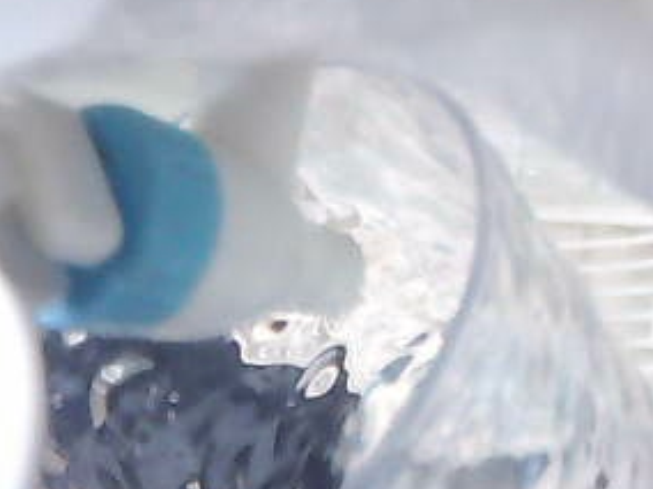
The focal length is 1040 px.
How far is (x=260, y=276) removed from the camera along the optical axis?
123 millimetres

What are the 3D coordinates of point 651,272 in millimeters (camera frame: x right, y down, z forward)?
(86, 8, 272)

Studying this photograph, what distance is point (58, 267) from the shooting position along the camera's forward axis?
0.338ft

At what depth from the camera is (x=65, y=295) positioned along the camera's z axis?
106mm

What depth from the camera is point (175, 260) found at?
111mm

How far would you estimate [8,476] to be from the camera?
8.0cm

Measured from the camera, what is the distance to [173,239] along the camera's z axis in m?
0.110

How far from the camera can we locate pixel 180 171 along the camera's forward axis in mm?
111

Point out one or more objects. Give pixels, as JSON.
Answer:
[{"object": "cold water outlet", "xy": [150, 221]}]

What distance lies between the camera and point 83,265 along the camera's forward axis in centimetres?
10.5
